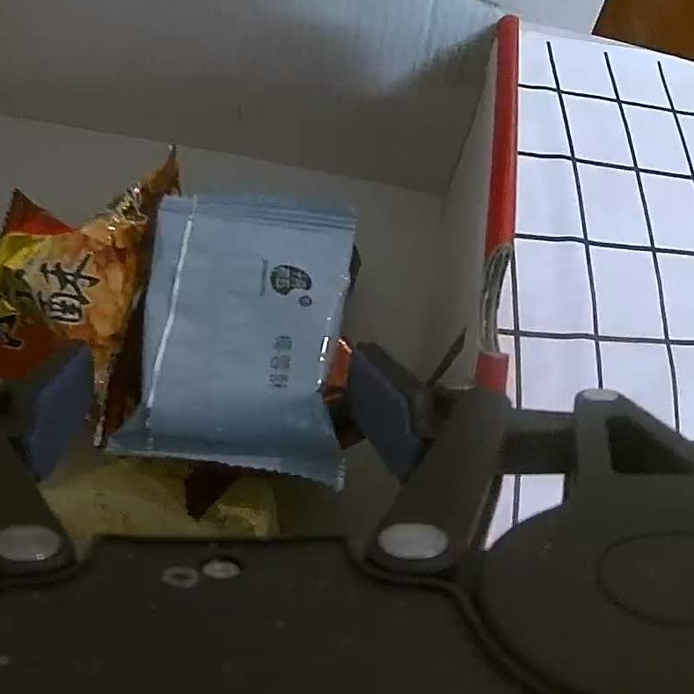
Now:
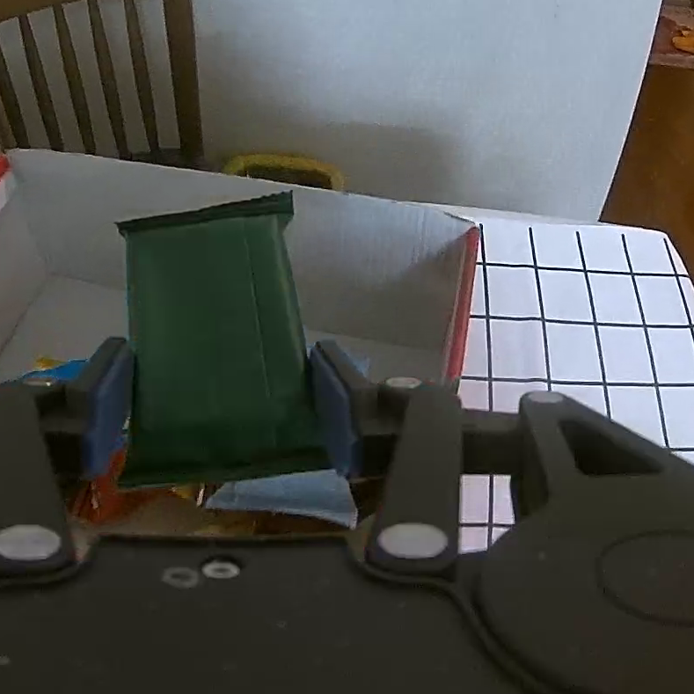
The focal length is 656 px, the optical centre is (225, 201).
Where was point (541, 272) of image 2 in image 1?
[566, 97]
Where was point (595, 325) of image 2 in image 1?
[637, 171]
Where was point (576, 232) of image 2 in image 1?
[604, 53]
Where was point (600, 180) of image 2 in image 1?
[583, 17]
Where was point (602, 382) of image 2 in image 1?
[650, 246]
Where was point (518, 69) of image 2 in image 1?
out of view
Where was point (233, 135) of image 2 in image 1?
out of view
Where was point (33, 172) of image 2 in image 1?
out of view
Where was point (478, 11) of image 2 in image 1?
out of view
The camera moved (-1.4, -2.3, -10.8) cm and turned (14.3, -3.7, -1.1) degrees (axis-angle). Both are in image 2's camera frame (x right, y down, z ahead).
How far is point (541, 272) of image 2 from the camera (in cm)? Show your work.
In image 1: (566, 97)
Lens distortion: too large to triangulate
Depth ~ 41.7 cm
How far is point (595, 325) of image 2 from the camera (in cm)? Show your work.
In image 1: (637, 171)
Lens distortion: too large to triangulate
Depth ~ 37.7 cm
